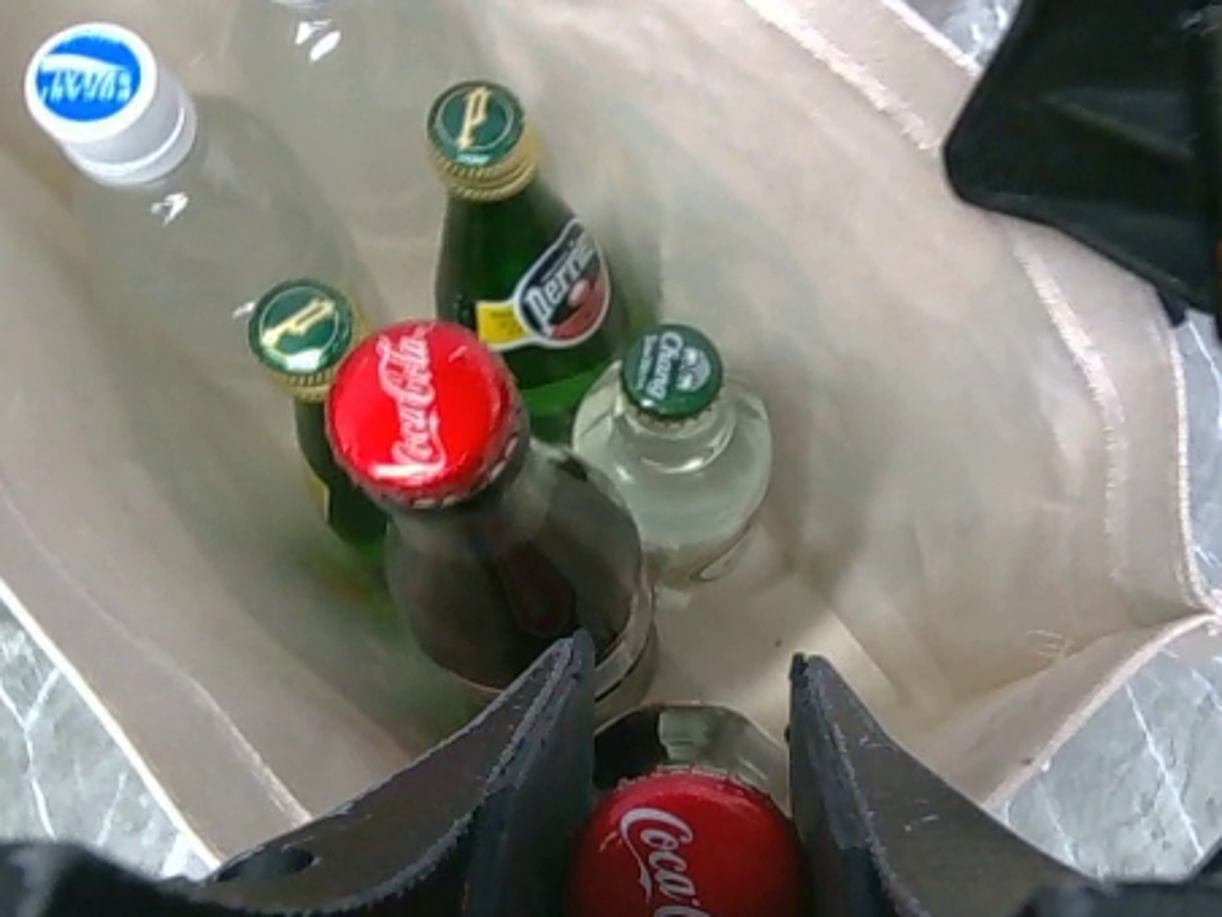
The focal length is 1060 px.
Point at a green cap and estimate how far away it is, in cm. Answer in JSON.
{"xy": [671, 371], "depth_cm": 28.2}
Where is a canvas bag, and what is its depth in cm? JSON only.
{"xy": [977, 539], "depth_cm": 29.3}
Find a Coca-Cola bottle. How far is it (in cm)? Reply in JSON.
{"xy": [515, 555], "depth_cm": 20.1}
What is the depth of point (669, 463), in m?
0.308
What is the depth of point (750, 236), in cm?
31.1
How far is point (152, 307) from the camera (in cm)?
29.0
